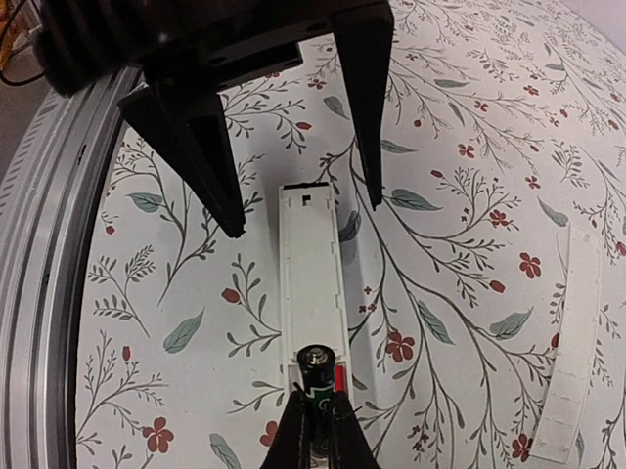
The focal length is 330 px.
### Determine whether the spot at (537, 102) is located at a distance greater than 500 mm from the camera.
No.

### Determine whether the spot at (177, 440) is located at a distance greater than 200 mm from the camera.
No.

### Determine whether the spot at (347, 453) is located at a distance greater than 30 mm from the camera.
Yes.

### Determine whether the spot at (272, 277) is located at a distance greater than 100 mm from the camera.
Yes.

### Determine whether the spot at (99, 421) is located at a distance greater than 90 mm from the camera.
Yes.

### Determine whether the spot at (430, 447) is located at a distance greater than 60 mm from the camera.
Yes.

